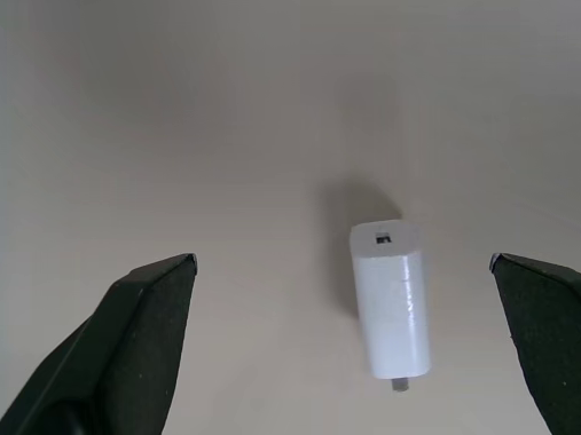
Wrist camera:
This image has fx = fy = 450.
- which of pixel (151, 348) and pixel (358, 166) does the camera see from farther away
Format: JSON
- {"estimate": "pixel (358, 166)"}
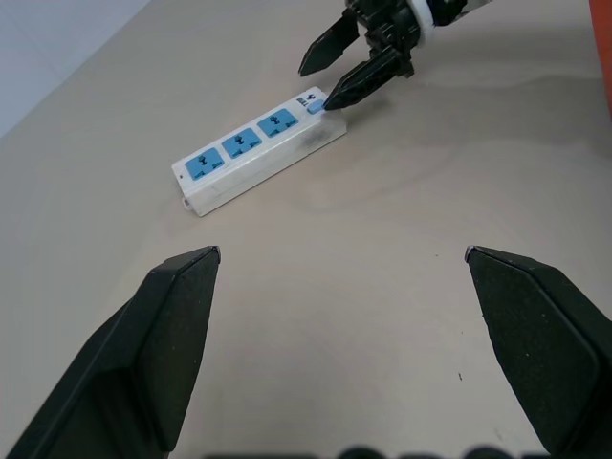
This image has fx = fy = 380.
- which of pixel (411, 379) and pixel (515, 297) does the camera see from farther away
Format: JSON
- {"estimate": "pixel (411, 379)"}
